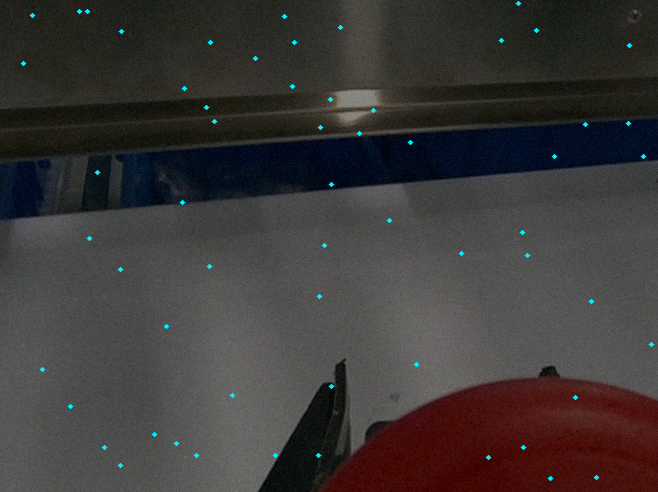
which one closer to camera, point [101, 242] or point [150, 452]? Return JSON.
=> {"value": "point [150, 452]"}
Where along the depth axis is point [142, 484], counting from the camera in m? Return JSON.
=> {"value_m": 0.332}
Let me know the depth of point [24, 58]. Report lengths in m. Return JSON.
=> {"value_m": 0.329}
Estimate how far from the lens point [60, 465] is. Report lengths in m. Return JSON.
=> {"value_m": 0.337}
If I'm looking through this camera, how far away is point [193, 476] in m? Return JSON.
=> {"value_m": 0.335}
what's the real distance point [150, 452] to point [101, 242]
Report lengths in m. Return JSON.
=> {"value_m": 0.156}
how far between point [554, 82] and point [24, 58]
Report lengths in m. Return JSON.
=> {"value_m": 0.299}
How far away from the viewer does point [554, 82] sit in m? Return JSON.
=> {"value_m": 0.404}
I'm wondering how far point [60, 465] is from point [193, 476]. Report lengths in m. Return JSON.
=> {"value_m": 0.067}
